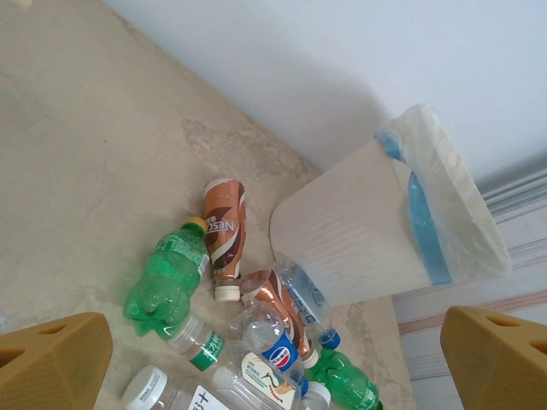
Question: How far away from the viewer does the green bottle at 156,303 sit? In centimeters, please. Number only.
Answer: 31.3

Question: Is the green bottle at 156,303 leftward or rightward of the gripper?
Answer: left

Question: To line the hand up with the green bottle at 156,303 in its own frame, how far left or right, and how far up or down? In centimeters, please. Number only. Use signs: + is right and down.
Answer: (-10.9, 15.1)

